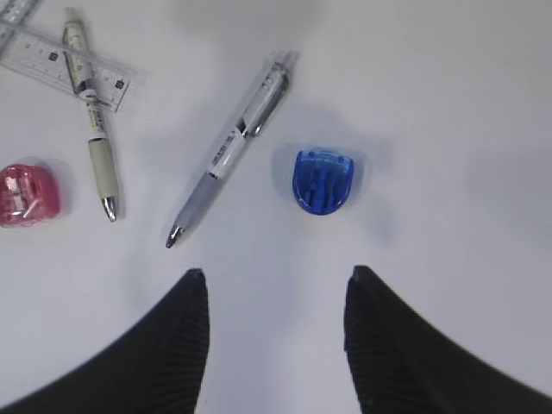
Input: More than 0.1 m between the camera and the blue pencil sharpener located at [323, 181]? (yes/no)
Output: yes
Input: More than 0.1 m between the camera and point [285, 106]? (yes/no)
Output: yes
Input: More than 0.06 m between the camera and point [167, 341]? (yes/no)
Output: yes
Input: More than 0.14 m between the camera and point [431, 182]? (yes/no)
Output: yes
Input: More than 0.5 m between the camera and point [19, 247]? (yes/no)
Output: no
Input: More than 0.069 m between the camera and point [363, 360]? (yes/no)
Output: yes
